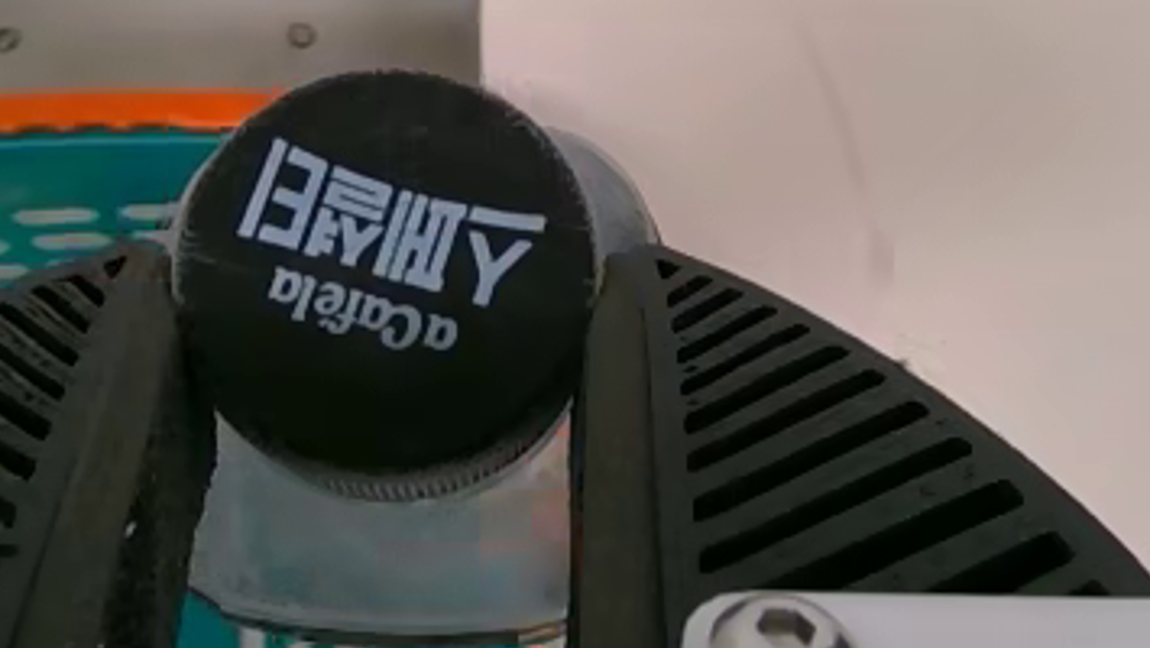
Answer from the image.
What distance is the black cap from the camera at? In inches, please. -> Depth: 4.6 in.
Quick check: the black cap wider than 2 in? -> No.
